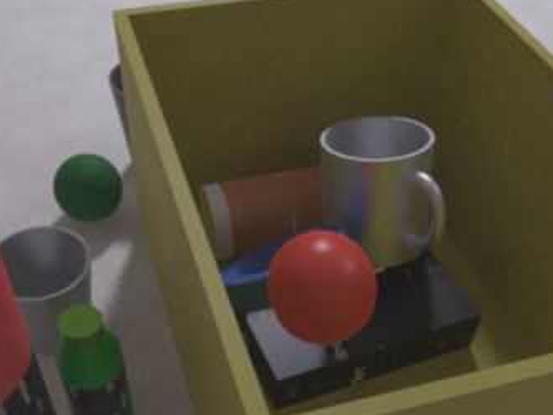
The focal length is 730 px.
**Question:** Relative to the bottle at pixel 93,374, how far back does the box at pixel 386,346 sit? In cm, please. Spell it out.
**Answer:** Eight centimetres

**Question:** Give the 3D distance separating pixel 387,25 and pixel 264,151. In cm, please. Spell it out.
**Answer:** Sixteen centimetres

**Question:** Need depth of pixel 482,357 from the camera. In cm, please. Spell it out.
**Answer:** Sixty-two centimetres

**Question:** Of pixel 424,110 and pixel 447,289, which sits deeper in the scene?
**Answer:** Pixel 424,110

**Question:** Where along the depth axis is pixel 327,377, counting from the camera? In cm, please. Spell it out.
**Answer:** Fifty-six centimetres

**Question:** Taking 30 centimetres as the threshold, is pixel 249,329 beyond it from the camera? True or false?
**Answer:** True

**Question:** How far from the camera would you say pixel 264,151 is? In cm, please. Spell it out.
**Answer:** Seventy-one centimetres

